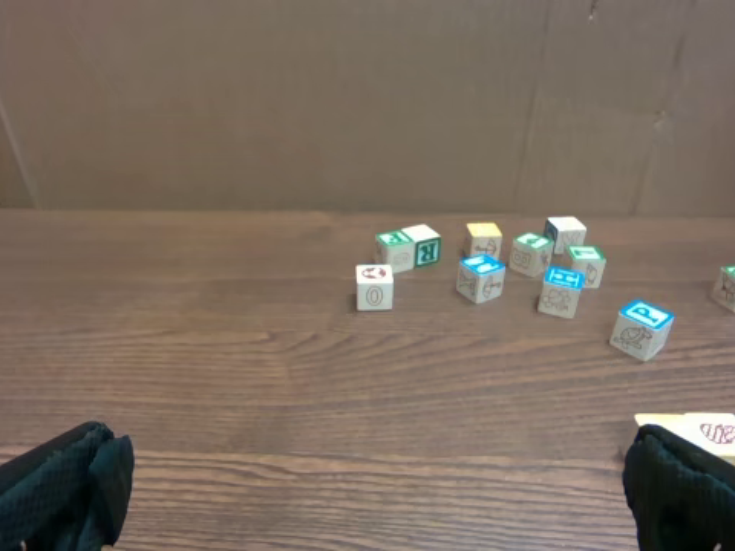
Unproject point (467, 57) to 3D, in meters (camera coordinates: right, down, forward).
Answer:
(0.107, -0.233, 0.532)

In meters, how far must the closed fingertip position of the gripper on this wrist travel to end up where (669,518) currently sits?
0.052

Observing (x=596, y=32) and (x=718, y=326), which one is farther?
(x=596, y=32)

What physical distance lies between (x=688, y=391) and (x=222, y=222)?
0.489 meters

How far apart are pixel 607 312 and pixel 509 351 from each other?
0.361 feet

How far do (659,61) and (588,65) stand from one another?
0.073 meters

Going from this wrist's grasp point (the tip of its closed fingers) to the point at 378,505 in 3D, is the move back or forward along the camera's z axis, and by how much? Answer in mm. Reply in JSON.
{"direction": "forward", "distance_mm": 175}

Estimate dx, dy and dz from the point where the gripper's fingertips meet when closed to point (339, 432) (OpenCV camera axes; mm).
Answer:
(-16, 65, 220)

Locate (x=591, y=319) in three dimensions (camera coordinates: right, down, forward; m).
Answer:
(0.190, 0.037, 0.424)

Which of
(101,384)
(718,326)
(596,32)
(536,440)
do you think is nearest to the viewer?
(536,440)

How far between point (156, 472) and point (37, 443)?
8.5cm

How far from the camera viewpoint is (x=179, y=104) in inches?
22.73

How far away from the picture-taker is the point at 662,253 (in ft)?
1.733

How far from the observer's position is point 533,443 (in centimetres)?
30.9

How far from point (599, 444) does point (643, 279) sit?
234 millimetres

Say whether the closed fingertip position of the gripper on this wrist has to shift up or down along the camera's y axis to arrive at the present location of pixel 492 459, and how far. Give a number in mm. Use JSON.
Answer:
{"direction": "down", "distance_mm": 76}

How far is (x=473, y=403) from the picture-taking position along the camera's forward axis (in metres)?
0.339

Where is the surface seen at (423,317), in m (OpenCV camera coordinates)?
(0.047, 0.036, 0.425)

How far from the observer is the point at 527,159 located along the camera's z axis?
1.925ft

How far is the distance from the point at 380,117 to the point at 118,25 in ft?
0.996

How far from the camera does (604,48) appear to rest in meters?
0.520

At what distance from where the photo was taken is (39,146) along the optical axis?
614mm

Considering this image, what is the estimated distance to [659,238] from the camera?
1.843ft

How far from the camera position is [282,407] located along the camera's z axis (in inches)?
13.10

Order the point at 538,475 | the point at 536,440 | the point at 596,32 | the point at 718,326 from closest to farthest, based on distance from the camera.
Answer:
the point at 538,475 → the point at 536,440 → the point at 718,326 → the point at 596,32

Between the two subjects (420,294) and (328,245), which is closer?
(420,294)

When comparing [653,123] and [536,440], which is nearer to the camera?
[536,440]
